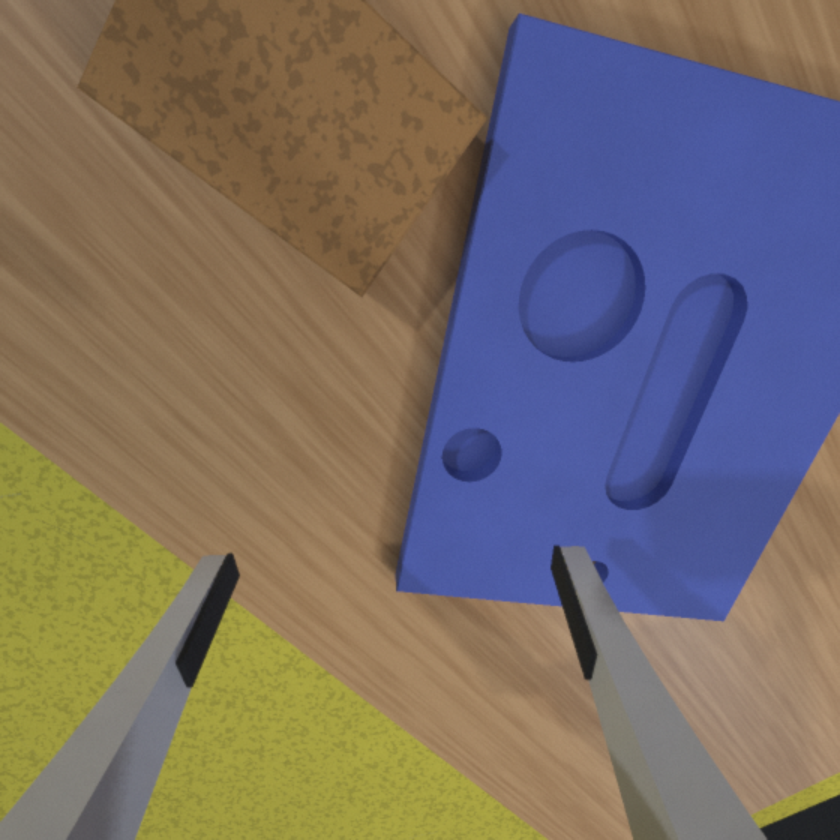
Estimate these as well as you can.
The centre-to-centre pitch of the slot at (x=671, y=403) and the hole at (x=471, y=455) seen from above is 0.069 m.
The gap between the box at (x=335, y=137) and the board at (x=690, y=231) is 0.004 m.
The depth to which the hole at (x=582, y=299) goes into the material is 0.006 m.
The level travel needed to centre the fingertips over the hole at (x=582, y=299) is 0.083 m.
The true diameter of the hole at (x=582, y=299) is 0.039 m.
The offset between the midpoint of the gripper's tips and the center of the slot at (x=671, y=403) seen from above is 0.098 m.
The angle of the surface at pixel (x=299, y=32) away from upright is 90°.
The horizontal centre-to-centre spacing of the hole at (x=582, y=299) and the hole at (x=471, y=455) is 0.061 m.
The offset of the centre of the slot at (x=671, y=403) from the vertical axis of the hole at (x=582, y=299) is 0.050 m.
